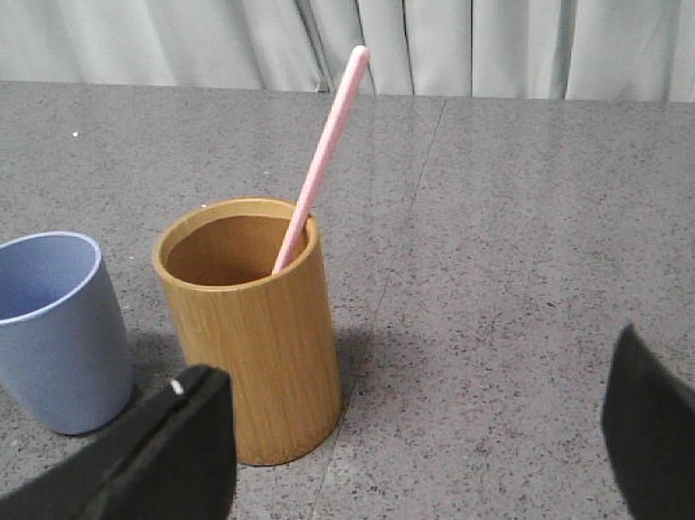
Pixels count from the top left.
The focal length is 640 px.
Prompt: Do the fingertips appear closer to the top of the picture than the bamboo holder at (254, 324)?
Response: no

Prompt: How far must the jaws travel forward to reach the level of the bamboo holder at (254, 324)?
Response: 6.8 in

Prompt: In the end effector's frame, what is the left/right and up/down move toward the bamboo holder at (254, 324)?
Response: left: 2.9 in, down: 3.1 in

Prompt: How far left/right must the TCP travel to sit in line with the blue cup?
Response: left: 7.3 in

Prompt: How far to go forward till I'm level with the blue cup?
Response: 7.9 in

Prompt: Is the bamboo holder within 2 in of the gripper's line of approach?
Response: no

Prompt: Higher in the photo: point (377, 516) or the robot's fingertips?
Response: the robot's fingertips

